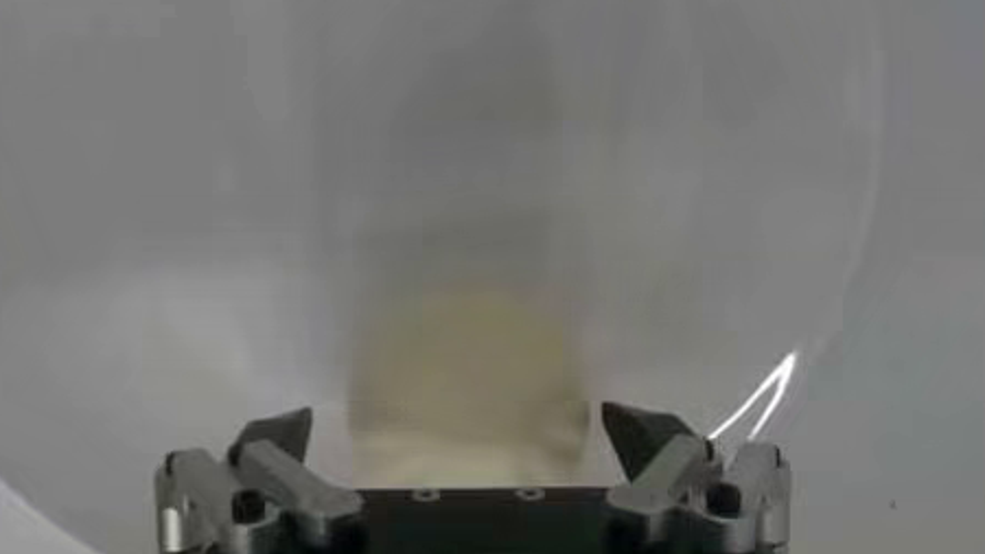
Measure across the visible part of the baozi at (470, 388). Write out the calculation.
Real span ≈ 8.1 cm
Opposite edges: (351, 388), (585, 388)
Span in pixels = 585 − 351 = 234 px
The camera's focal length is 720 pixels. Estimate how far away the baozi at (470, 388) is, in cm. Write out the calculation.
Depth = focal length × real span / span in pixels = 720 × 8.1 / 234 = 24.9 cm
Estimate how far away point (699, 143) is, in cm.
24.2
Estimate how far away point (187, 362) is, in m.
0.234
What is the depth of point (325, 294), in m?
0.238
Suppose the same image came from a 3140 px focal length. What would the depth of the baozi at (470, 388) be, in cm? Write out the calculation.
Depth = focal length × real span / span in pixels = 3140 × 8.1 / 234 = 108.7 cm
